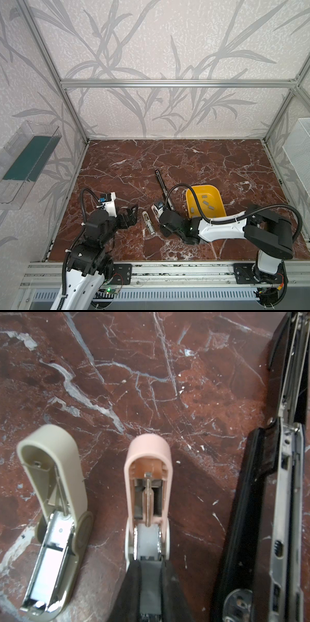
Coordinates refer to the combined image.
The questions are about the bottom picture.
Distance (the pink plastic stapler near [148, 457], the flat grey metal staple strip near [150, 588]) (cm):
5.9
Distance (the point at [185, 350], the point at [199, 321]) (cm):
5.0
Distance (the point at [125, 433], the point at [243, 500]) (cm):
11.0
